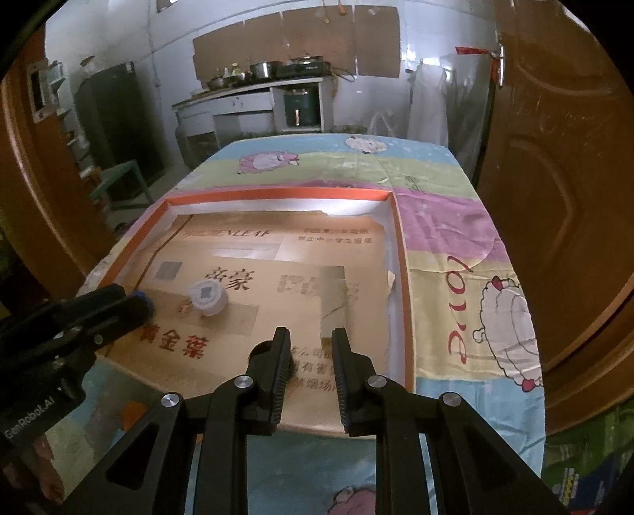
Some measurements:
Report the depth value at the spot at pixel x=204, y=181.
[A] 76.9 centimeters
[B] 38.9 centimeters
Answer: [B]
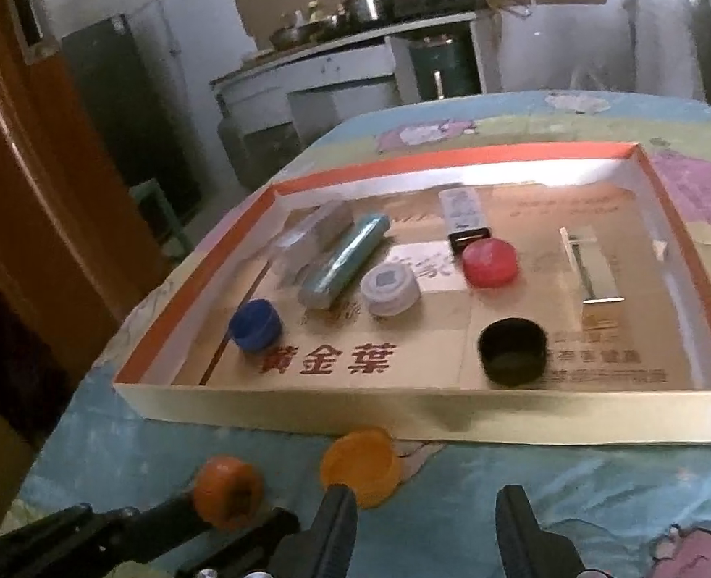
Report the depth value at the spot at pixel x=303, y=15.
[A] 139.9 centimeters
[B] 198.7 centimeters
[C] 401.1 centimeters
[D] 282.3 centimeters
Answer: [B]
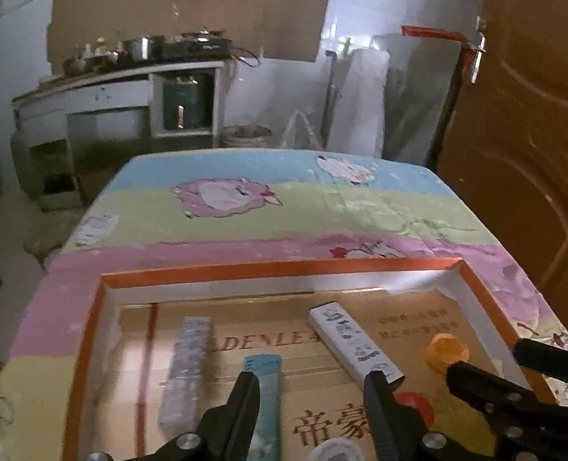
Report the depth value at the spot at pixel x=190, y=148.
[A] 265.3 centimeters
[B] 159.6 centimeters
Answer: [B]
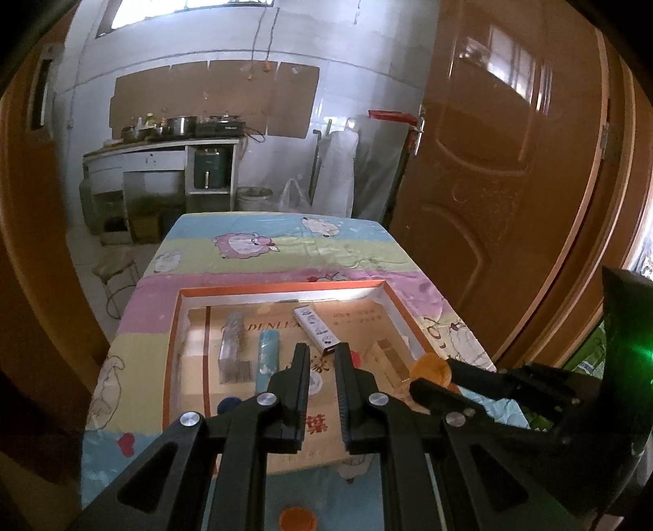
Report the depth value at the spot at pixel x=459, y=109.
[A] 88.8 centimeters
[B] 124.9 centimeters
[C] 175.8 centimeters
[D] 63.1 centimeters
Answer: [D]
